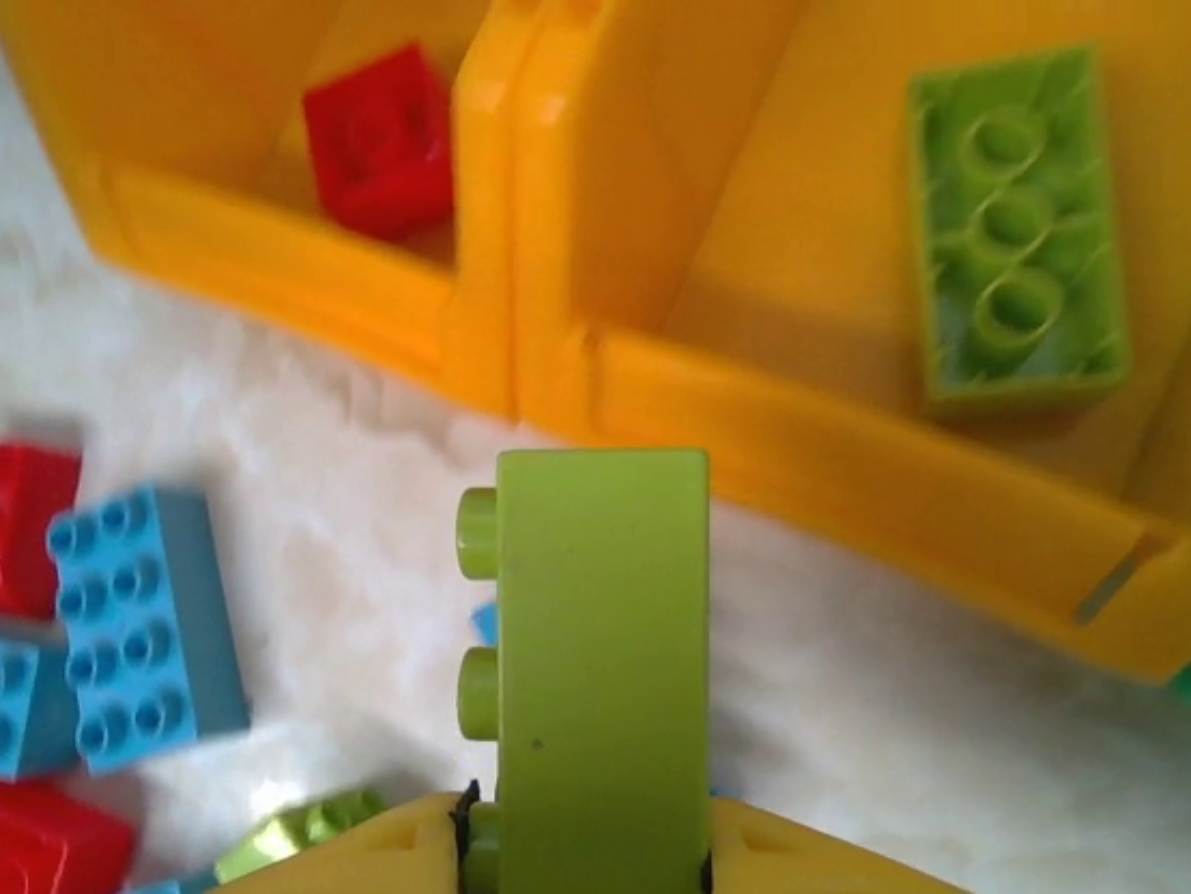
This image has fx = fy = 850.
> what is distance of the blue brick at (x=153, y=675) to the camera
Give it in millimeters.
About 196 millimeters.
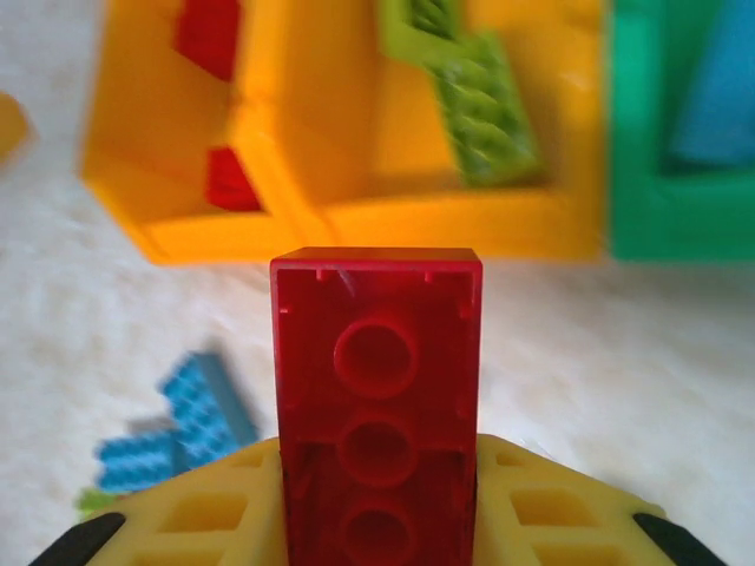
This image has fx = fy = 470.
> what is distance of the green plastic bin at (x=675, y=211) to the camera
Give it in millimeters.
About 136 millimeters.
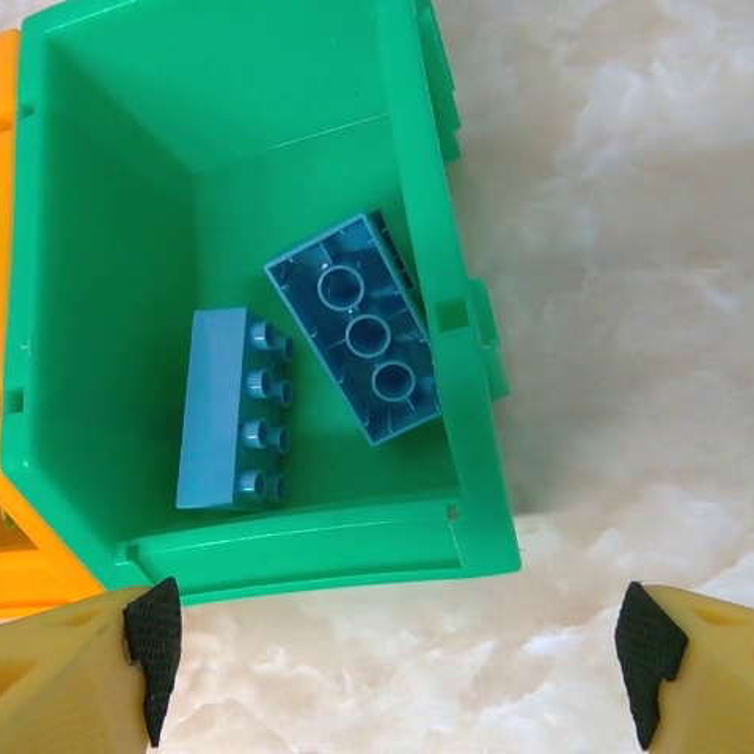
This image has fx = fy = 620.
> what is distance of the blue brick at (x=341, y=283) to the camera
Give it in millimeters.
About 175 millimeters.
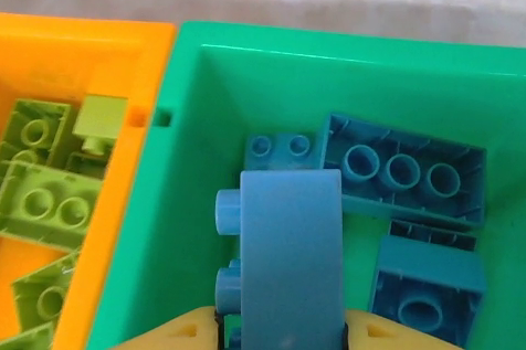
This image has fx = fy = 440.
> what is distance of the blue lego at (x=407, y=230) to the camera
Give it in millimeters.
About 161 millimeters.
